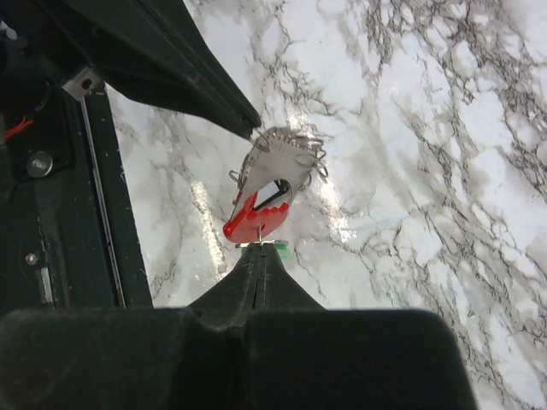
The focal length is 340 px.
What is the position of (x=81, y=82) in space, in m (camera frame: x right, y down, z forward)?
(-0.102, -0.065, 0.174)

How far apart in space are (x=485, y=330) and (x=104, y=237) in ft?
1.210

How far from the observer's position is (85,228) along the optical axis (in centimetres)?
34.8

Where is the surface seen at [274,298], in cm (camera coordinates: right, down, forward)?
(0.0, 2.3, 8.6)

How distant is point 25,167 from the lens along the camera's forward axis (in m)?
0.361

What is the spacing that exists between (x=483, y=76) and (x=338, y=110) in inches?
5.72

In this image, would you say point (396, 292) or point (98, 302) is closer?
point (396, 292)

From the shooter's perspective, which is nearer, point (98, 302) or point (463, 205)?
point (463, 205)

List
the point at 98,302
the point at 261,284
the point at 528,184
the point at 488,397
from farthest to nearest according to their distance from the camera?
the point at 98,302 > the point at 528,184 > the point at 488,397 > the point at 261,284

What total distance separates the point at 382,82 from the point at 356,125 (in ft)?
0.174

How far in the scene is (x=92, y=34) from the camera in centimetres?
14.9

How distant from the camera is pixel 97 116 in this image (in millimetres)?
376

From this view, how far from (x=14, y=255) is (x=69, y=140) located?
0.134 metres

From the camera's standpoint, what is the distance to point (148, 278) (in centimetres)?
32.8

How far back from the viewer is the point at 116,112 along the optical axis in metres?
0.369

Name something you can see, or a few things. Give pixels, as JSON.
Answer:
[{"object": "red-headed key", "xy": [255, 219]}, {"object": "keyring", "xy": [275, 136]}]

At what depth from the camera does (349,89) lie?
1.117 feet

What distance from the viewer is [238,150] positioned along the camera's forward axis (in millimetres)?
342
